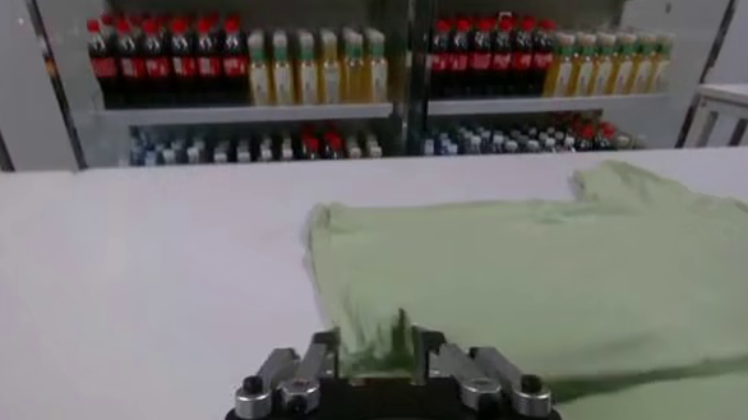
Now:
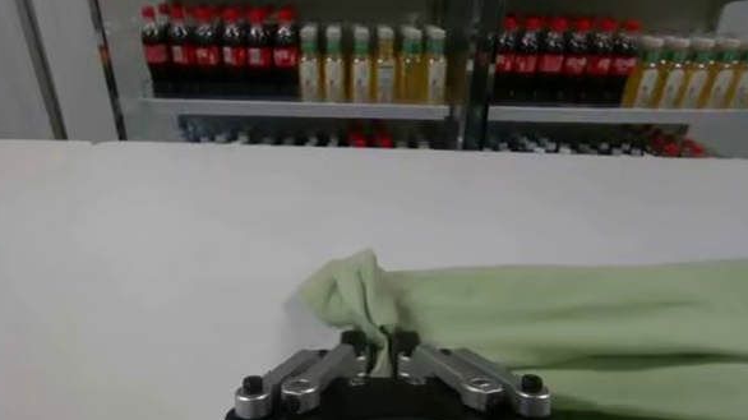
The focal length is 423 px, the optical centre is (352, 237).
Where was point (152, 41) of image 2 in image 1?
[100, 55]
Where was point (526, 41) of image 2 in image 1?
[457, 41]
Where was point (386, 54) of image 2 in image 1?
[330, 58]
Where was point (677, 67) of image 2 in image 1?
[587, 60]
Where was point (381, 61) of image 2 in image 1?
[326, 65]
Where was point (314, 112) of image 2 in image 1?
[267, 117]
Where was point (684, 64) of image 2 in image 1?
[593, 57]
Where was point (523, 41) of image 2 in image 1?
[455, 41]
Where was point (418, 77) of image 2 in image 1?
[362, 78]
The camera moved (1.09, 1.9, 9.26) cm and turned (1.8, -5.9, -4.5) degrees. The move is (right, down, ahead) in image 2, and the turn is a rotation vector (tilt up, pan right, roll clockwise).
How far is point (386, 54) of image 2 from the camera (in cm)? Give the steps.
Match in image 1: (330, 58)
Lens distortion: small
Without the rotation = (330, 58) rotated by (-1.8, 5.9, 4.5) degrees = (387, 74)
Shift in y = 74 - 54 = 20 px
Pixels from centre = 74 - 237 = -163 px
Depth = (focal length · move down - pixels from centre · move ahead) / shift = (423 · 1.9 - (-163) · 9.26) / 20 = (803.7 - (-1509.38)) / 20 = 2313.08 / 20 = 115.7 cm
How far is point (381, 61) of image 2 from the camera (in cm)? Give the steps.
Match in image 1: (326, 65)
Lens distortion: small
Without the rotation = (326, 65) rotated by (-1.8, 5.9, 4.5) degrees = (383, 80)
Shift in y = 80 - 61 = 19 px
Pixels from centre = 80 - 237 = -157 px
Depth = (focal length · move down - pixels from centre · move ahead) / shift = (423 · 1.9 - (-157) · 9.26) / 19 = (803.7 - (-1453.82)) / 19 = 2257.52 / 19 = 118.8 cm
